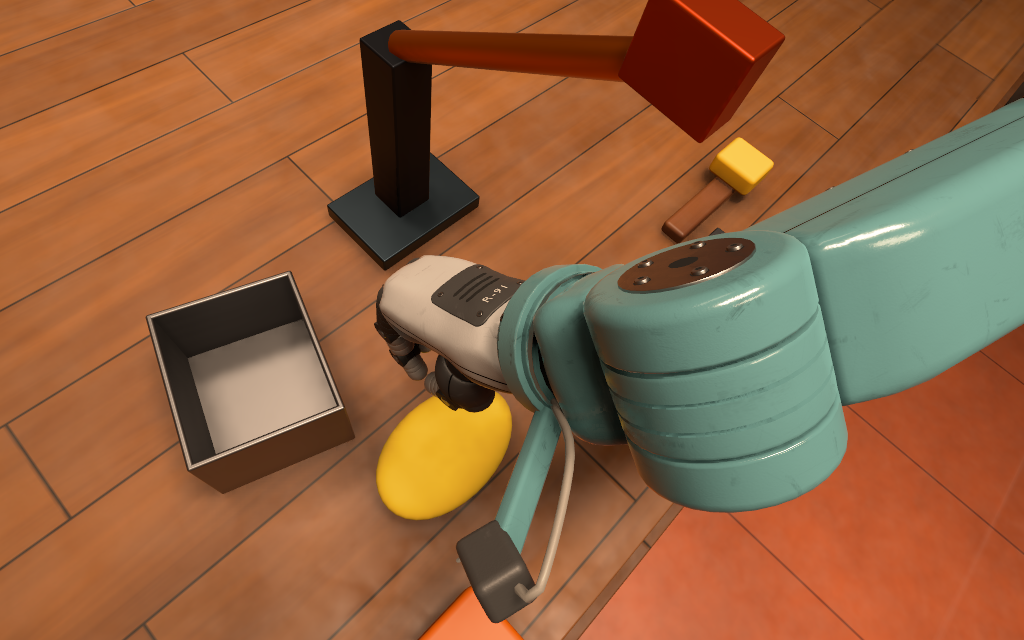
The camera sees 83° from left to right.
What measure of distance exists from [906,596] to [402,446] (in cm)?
151.5

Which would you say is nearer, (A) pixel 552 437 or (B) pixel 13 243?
(A) pixel 552 437

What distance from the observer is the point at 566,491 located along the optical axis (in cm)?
19.0

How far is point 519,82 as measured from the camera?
728mm

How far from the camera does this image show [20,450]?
45.3cm

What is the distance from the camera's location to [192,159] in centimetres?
60.3

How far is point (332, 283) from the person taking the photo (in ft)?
1.836

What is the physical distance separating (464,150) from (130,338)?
1.261ft

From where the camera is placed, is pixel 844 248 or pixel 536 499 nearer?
pixel 844 248

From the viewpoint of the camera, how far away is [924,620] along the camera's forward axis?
1.378m

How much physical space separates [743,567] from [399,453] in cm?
122.1

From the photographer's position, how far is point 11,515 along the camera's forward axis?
432mm

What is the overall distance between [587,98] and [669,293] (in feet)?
2.108

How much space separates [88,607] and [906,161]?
55.6 centimetres

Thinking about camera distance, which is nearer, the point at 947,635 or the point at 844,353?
the point at 844,353

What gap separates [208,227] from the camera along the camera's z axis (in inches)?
22.39

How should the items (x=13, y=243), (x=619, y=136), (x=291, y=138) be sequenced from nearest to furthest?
1. (x=13, y=243)
2. (x=291, y=138)
3. (x=619, y=136)

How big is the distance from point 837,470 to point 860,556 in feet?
0.694

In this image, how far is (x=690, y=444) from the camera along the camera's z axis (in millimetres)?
158

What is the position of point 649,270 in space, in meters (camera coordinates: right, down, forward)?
(0.042, -0.015, 0.177)

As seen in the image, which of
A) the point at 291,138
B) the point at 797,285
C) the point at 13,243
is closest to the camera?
the point at 797,285

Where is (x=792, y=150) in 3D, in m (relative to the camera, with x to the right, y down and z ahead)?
(0.361, -0.218, 0.742)

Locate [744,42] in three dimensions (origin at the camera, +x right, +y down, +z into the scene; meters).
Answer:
(0.097, -0.116, 0.241)
